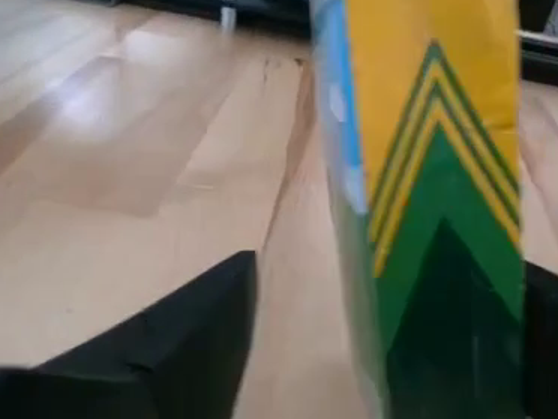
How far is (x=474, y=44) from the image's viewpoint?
2.68 inches

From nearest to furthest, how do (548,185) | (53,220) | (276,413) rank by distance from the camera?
1. (276,413)
2. (53,220)
3. (548,185)

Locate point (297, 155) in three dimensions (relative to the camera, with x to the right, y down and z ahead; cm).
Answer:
(1.0, -2.8, 25.5)

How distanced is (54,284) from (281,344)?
79mm

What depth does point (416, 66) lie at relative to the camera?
0.228ft

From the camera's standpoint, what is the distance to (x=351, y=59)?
71 millimetres

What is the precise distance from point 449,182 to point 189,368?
0.048 metres

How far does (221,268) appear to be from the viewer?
0.099 meters

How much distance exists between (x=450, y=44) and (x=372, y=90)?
1.3cm

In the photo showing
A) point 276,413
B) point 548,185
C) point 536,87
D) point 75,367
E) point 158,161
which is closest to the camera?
point 75,367

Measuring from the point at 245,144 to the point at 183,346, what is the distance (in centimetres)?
19.5

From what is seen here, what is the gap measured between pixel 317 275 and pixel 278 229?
0.030 m

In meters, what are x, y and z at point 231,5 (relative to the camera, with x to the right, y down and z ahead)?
(-0.038, -0.166, 0.394)

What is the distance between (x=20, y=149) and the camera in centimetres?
23.3

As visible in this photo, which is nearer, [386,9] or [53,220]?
[386,9]

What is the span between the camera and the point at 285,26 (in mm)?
403

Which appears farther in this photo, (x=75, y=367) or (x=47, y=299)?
(x=47, y=299)

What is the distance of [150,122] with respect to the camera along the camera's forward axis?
0.875 ft

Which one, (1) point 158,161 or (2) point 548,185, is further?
(2) point 548,185

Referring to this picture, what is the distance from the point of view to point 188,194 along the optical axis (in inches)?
8.61

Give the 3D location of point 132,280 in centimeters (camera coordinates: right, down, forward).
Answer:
(-5.0, 2.4, 17.6)

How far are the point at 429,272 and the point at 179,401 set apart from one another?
0.042 m

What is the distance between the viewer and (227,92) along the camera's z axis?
30.8cm
